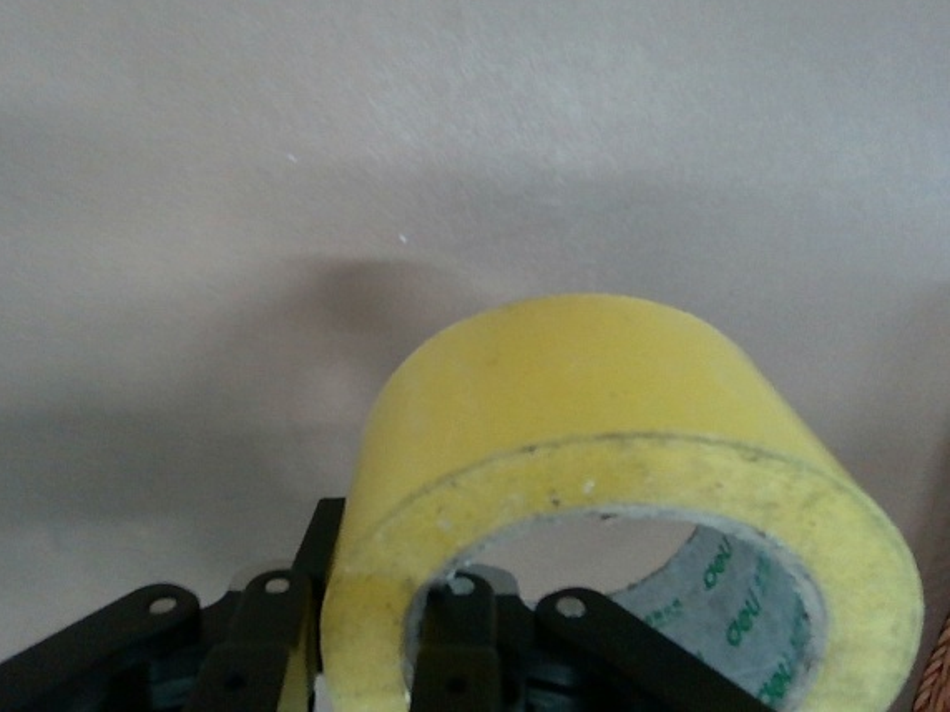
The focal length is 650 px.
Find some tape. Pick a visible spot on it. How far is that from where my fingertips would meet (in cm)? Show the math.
Where the fingertips would meet: at (383, 564), depth ≈ 16.4 cm
Tape: at (545, 409), depth ≈ 10.7 cm
Forward = object depth − fingertip depth = 10.7 − 16.4 = -5.7 cm
Right of the fingertips ≈ 3.1 cm
Down from the fingertips ≈ -4.8 cm
Straight-line distance = √(forward² + right² + down²) = √((-5.7)² + 3.1² + (-4.8)²) = 8.1 cm
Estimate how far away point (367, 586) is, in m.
0.111
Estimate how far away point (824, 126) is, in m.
0.241
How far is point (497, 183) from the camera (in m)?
0.205
